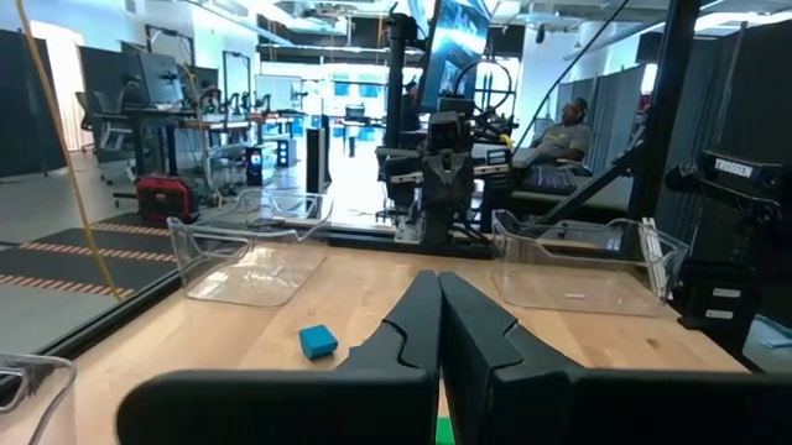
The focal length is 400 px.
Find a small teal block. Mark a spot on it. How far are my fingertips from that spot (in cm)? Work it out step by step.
Where the fingertips would meet: pixel (436, 297), depth ≈ 11.0 cm
Small teal block: pixel (317, 340), depth ≈ 42.4 cm
Ahead = object depth − fingertip depth = 42.4 − 11.0 = 31.4 cm
Right of the fingertips ≈ -9.7 cm
Down from the fingertips ≈ 10.1 cm
Distance = √(ahead² + right² + down²) = √(31.4² + (-9.7)² + 10.1²) = 34.4 cm
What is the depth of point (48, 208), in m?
3.922
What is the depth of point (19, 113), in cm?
439.1
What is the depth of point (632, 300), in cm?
60.4
